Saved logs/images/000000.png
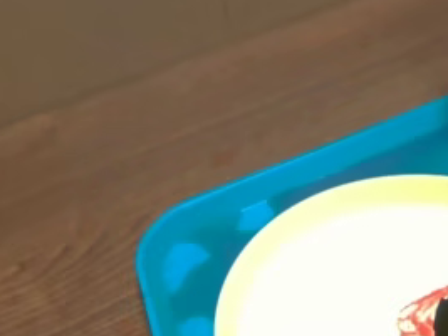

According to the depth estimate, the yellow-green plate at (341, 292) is thirty centimetres from the camera.
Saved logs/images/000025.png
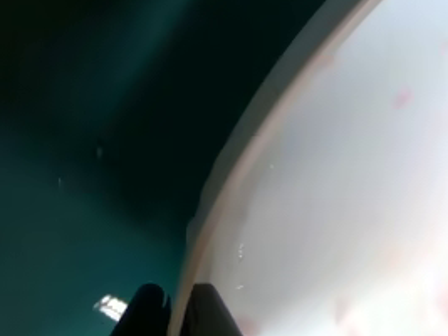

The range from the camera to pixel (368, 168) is nine centimetres.
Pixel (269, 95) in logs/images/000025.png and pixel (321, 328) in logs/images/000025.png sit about five centimetres from each other.
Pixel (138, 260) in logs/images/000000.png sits thirty-four centimetres from the camera.
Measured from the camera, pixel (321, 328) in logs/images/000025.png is eleven centimetres away.
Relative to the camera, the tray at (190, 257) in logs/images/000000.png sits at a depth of thirty-five centimetres.
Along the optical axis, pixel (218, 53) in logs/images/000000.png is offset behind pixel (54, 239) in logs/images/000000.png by twenty centimetres.
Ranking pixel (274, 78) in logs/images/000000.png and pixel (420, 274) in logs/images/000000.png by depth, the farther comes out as pixel (274, 78) in logs/images/000000.png.
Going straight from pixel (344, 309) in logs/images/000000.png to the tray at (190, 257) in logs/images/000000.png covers ten centimetres.
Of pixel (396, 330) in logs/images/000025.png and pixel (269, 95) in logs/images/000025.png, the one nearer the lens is pixel (269, 95) in logs/images/000025.png.
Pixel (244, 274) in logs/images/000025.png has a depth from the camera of ten centimetres.
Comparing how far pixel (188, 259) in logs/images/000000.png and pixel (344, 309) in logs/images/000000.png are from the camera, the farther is pixel (188, 259) in logs/images/000000.png.
